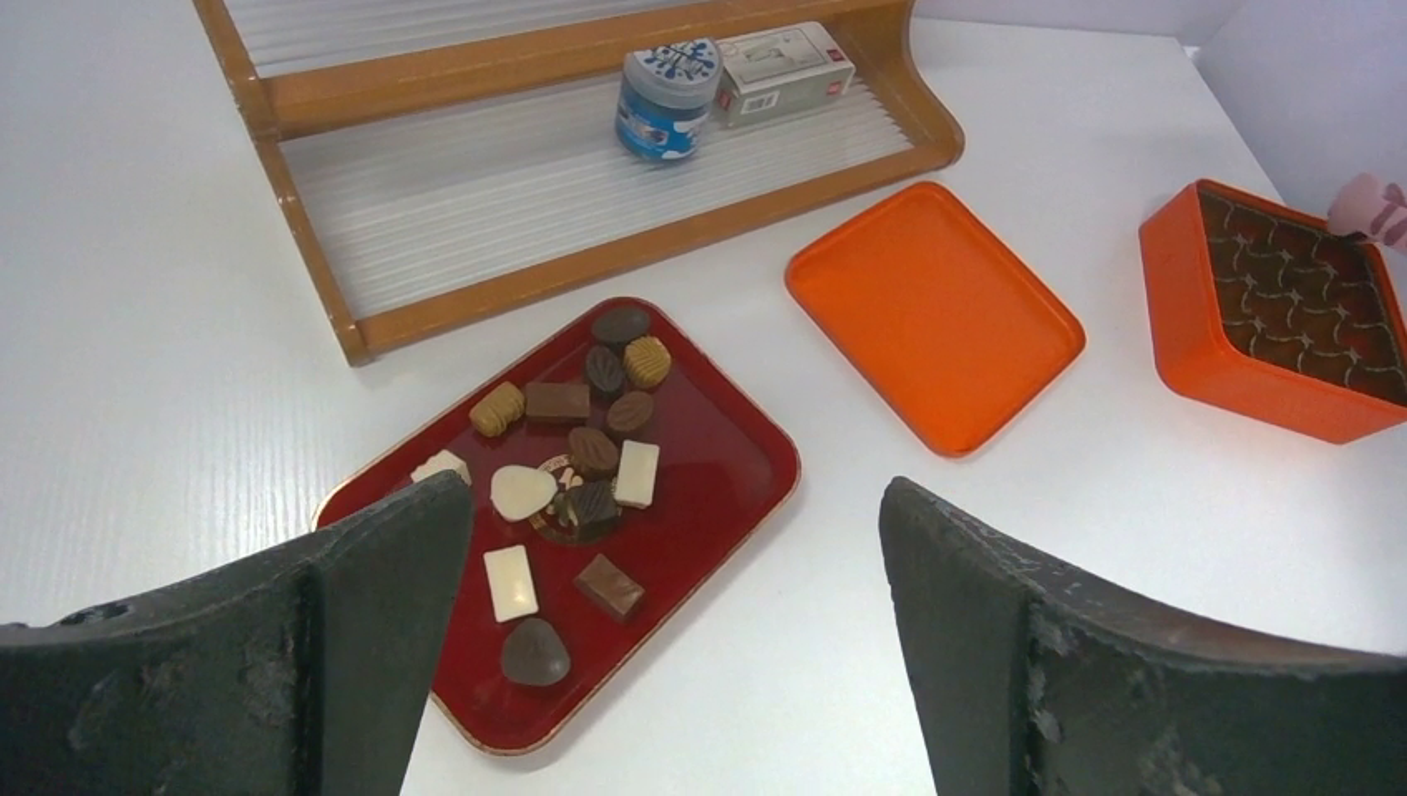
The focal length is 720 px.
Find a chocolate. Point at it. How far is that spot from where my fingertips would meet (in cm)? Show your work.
Where the fingertips would meet: at (671, 486), depth ≈ 14.9 cm
Chocolate: at (608, 587), depth ≈ 37.8 cm
Ahead = object depth - fingertip depth = 37.8 - 14.9 = 22.9 cm
Right of the fingertips ≈ -4.3 cm
Down from the fingertips ≈ 8.1 cm
Distance = √(ahead² + right² + down²) = √(22.9² + (-4.3)² + 8.1²) = 24.7 cm
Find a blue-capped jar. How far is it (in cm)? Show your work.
Location: (671, 75)
Edge pixels: (622, 89), (710, 104)
Apparent size = √((710 - 622)² + (104 - 89)²) = 89 px
Physical size ≈ 6.0 cm
Depth = focal length × physical size / apparent size = 720 × 6.0 / 89 = 48.5 cm
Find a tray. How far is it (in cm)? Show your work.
Location: (730, 465)
Edge pixels: (449, 410), (662, 622)
Apparent size = √((662 - 449)² + (622 - 410)²) = 301 px
Physical size ≈ 16.8 cm
Depth = focal length × physical size / apparent size = 720 × 16.8 / 301 = 40.2 cm
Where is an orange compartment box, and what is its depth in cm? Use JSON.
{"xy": [1273, 302], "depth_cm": 56.5}
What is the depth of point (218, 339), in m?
0.403
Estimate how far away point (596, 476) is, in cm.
41.1
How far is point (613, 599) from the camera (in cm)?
37.6
